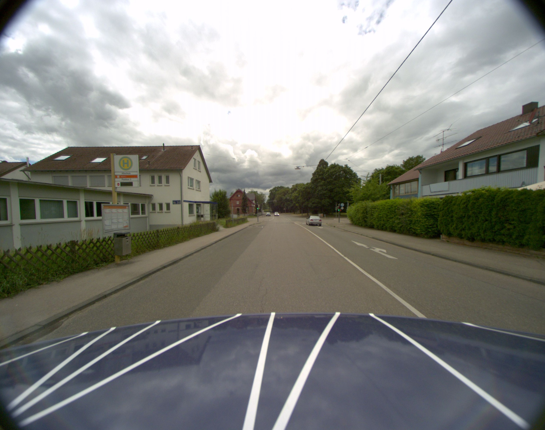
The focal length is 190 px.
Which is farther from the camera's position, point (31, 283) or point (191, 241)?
point (191, 241)

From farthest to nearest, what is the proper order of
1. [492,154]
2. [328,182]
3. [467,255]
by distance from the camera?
[328,182], [492,154], [467,255]

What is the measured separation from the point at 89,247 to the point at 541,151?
2246 centimetres

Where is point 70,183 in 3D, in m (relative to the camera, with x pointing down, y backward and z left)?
(-3.84, -21.68, 22.99)

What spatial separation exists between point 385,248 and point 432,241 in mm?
4069

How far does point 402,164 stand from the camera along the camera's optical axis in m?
56.9

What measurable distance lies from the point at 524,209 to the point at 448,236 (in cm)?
363

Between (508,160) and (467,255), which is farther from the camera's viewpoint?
(508,160)

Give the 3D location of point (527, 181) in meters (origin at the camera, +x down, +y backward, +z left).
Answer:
(-2.20, -11.97, -15.88)

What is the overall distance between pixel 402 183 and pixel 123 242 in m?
29.7

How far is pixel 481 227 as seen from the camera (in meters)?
8.46

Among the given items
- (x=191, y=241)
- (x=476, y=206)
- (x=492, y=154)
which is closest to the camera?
(x=476, y=206)

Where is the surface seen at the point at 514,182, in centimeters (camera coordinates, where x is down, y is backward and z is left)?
(-230, -1258, -1586)

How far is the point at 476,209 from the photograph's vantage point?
867 centimetres

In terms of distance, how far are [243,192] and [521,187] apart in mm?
65798

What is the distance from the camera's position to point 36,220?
11.6 metres

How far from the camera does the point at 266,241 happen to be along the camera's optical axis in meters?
11.7

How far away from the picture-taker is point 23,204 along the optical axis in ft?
38.2

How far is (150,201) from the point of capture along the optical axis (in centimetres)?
2157

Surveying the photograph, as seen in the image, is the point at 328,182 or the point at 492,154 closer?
the point at 492,154

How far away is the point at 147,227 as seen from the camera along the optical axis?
21476 millimetres

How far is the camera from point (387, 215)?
16.0 m

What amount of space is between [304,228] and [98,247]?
1724 centimetres
